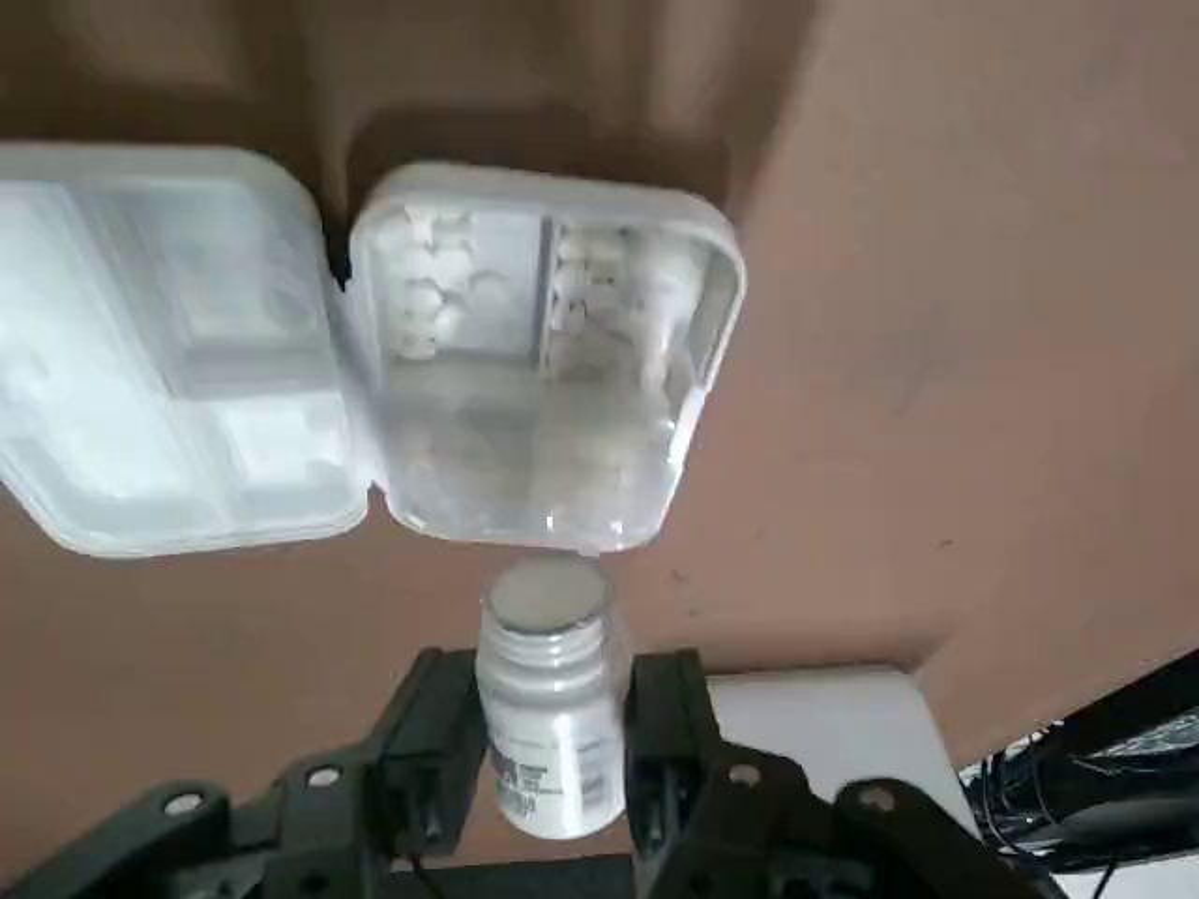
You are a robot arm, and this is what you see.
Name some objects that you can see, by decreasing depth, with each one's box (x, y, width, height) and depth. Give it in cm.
white pill: [545, 332, 30, 46]; 16.1 cm
white plastic box: [0, 144, 746, 412]; 16.0 cm
white pill: [395, 333, 42, 28]; 15.4 cm
white pill: [551, 302, 35, 33]; 15.2 cm
white pill: [431, 302, 34, 41]; 15.1 cm
white pill: [399, 313, 38, 26]; 15.1 cm
white pill: [583, 285, 45, 35]; 14.9 cm
white pill: [397, 279, 49, 38]; 14.4 cm
white pill: [468, 272, 43, 33]; 14.4 cm
white pill: [553, 262, 37, 40]; 14.4 cm
white pill: [586, 257, 42, 28]; 14.2 cm
white pill: [431, 245, 43, 43]; 13.9 cm
white pill: [382, 245, 51, 34]; 13.6 cm
white pill: [558, 227, 70, 35]; 13.5 cm
white pill: [431, 214, 43, 31]; 13.0 cm
white pill: [373, 217, 43, 38]; 12.9 cm
white pill: [405, 206, 37, 37]; 12.6 cm

